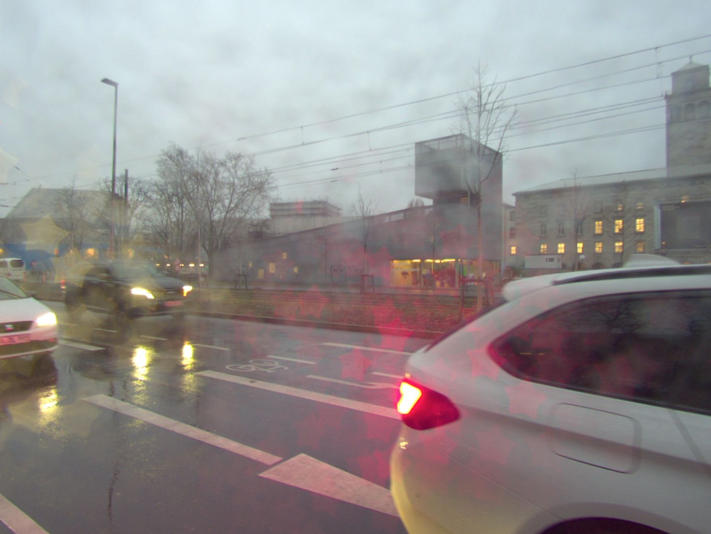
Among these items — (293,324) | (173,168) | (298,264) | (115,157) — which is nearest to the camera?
(293,324)

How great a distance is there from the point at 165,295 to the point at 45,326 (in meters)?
5.09

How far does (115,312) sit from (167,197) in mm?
54169

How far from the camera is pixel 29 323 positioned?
6.97m

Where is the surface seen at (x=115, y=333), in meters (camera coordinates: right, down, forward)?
(-5.53, 1.48, 10.49)

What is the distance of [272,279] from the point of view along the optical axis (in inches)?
2269

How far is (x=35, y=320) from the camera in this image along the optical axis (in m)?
7.28

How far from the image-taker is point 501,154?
11279 millimetres

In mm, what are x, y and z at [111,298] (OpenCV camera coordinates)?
(-6381, 800, 11892)

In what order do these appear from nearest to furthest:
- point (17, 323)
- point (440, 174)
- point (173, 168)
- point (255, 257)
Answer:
point (17, 323) < point (440, 174) < point (255, 257) < point (173, 168)

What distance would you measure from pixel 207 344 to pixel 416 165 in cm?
3296

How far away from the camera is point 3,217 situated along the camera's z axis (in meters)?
28.0

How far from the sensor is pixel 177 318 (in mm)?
12441

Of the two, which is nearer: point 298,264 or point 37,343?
point 37,343

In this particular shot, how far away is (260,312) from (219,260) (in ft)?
173

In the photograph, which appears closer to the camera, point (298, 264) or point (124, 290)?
point (124, 290)

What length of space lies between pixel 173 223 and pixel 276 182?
19.7 m

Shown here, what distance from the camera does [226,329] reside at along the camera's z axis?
10897mm

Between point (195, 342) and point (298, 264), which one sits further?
point (298, 264)

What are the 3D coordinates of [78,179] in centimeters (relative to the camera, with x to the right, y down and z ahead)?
(-1384, -422, 2246)

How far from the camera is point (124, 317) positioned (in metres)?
11.9

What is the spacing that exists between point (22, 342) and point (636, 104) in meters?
8.05

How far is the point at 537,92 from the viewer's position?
1905 millimetres
